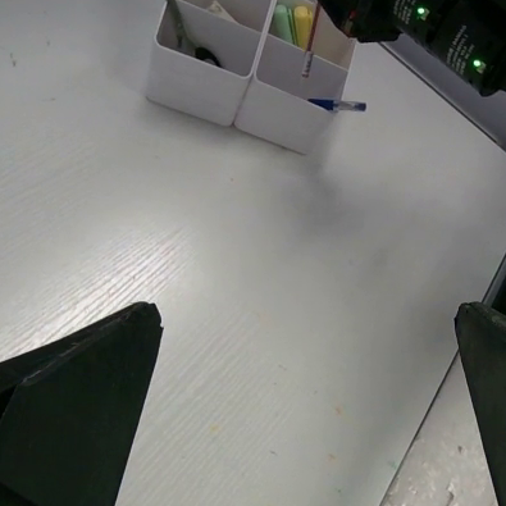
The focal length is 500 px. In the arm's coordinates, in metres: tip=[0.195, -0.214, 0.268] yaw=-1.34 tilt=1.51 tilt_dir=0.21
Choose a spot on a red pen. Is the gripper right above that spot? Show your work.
Red pen: pixel (309, 46)
Where the gripper would land: (173, 480)
Gap right in the picture ≈ 0.053 m
Gap up in the picture ≈ 0.402 m
Picture right, in the arm's axes = (cos(yaw), sin(yaw)) = (cos(-1.34), sin(-1.34)) = (0.229, -0.973)
Picture up, in the arm's axes = (-sin(yaw), cos(yaw)) = (0.973, 0.229)
Move = gap right × picture right + gap up × picture up = 0.053 × (0.229, -0.973) + 0.402 × (0.973, 0.229) = (0.403, 0.040) m
Goal = tip + move = (0.195, -0.214) + (0.403, 0.040) = (0.598, -0.174) m
Length of the move = √(0.403² + 0.040²) = 0.405 m
Lined up (within 0.02 m)? 0.405 ≥ 0.02, so no
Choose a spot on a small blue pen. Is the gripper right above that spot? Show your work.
Small blue pen: pixel (334, 106)
Where the gripper would land: (173, 480)
Gap right in the picture ≈ 0.089 m
Gap up in the picture ≈ 0.344 m
Picture right, in the arm's axes = (cos(yaw), sin(yaw)) = (cos(-1.34), sin(-1.34)) = (0.229, -0.973)
Picture up, in the arm's axes = (-sin(yaw), cos(yaw)) = (0.973, 0.229)
Move = gap right × picture right + gap up × picture up = 0.089 × (0.229, -0.973) + 0.344 × (0.973, 0.229) = (0.355, -0.008) m
Goal = tip + move = (0.195, -0.214) + (0.355, -0.008) = (0.550, -0.222) m
Length of the move = √(0.355² + (-0.008)²) = 0.355 m
Lined up (within 0.02 m)? 0.355 ≥ 0.02, so no
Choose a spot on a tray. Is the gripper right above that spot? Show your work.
Tray: pixel (220, 71)
Where the gripper would land: (173, 480)
Gap right in the picture ≈ -0.027 m, ignoring height (the point only appears right of the landing spot because of the viewpoint)
Gap up in the picture ≈ 0.339 m
Picture right, in the arm's axes = (cos(yaw), sin(yaw)) = (cos(-1.34), sin(-1.34)) = (0.229, -0.973)
Picture up, in the arm's axes = (-sin(yaw), cos(yaw)) = (0.973, 0.229)
Move = gap right × picture right + gap up × picture up = -0.027 × (0.229, -0.973) + 0.339 × (0.973, 0.229) = (0.324, 0.104) m
Goal = tip + move = (0.195, -0.214) + (0.324, 0.104) = (0.519, -0.110) m
Length of the move = √(0.324² + 0.104²) = 0.340 m
Lined up (within 0.02 m)? 0.340 ≥ 0.02, so no
